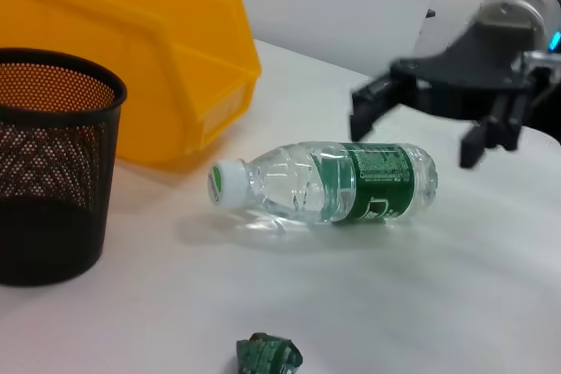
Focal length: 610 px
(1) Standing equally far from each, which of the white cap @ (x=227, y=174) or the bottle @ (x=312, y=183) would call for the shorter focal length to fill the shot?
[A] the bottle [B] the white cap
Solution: [A] the bottle
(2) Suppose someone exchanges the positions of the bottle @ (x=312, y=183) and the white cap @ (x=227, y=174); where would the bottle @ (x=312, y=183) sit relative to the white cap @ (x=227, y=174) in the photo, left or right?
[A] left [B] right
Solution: [A] left
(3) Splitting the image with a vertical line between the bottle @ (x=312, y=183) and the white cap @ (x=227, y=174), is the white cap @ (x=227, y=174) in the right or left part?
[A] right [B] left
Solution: [B] left
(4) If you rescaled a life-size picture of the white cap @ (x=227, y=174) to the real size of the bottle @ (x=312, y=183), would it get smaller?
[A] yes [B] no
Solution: [B] no
